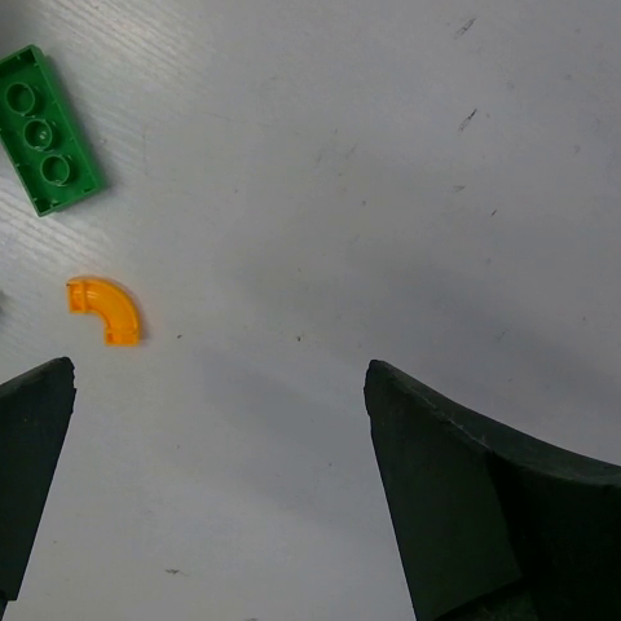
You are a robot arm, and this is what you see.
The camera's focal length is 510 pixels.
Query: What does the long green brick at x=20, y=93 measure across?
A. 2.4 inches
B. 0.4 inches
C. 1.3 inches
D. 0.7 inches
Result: C. 1.3 inches
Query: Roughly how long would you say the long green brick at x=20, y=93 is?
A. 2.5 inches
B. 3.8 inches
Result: A. 2.5 inches
